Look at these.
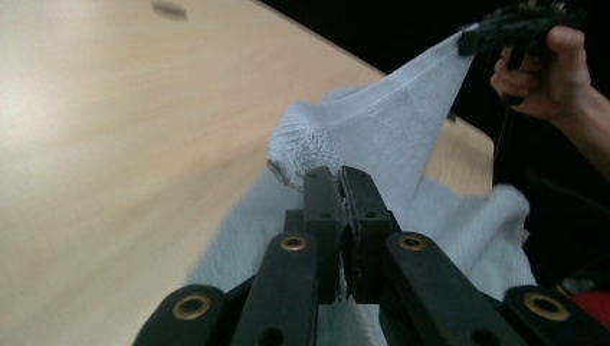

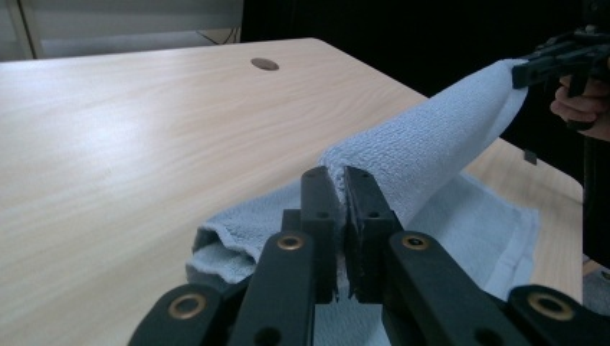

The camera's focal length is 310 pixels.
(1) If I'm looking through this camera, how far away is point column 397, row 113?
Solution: I'd estimate 540 millimeters.
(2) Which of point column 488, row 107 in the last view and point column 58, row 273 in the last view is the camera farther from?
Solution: Point column 488, row 107 in the last view is farther.
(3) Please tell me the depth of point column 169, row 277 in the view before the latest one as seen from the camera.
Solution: I'd estimate 178 millimeters.
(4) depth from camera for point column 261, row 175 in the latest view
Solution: I'd say 323 millimeters.
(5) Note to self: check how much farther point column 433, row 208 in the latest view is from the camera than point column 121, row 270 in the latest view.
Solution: 144 millimeters, approximately.
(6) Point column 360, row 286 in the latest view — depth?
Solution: It's roughly 82 millimeters from the lens.
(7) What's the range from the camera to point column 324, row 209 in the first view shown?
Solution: The depth is 84 millimeters.
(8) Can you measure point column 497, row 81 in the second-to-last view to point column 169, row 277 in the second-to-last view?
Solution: 394 millimeters or so.
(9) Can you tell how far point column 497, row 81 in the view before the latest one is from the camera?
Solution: 364 millimeters, roughly.
